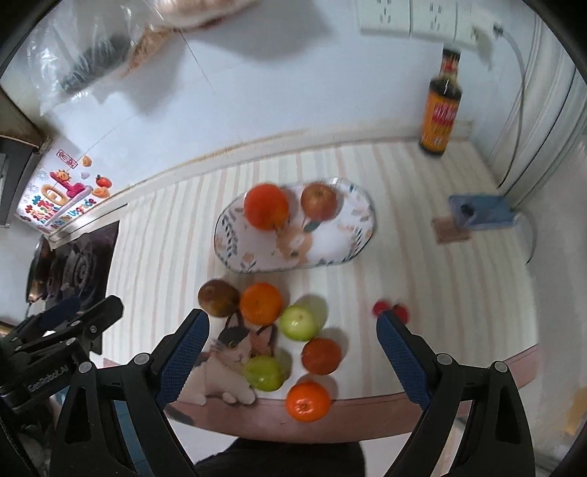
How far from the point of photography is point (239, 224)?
41.6 cm

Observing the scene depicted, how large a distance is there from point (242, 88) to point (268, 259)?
308 mm

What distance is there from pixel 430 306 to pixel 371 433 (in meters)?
0.218

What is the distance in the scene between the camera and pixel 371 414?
0.256 metres

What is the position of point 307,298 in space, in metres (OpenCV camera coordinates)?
(0.024, 0.077, 0.346)

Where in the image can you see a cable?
(522,102)

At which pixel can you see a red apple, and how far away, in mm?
(319, 202), 332 mm

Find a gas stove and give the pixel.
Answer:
(70, 268)

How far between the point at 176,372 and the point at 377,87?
470 millimetres

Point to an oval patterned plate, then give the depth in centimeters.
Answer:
(352, 242), 35.1 centimeters

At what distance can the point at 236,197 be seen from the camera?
1.491 ft

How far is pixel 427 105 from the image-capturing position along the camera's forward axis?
0.306 m

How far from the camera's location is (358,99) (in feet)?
1.144

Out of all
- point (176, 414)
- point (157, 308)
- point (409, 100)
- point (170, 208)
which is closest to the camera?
point (176, 414)

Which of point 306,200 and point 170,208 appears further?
point 170,208

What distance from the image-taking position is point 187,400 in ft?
1.040

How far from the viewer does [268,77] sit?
304mm

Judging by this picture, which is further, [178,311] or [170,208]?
[170,208]

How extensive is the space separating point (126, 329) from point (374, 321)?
0.523 metres

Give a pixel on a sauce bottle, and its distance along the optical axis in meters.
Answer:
(440,110), 0.281 meters

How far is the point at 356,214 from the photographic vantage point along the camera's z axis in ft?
1.202

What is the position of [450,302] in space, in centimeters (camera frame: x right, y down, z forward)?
(25.0, 8.5, 28.9)
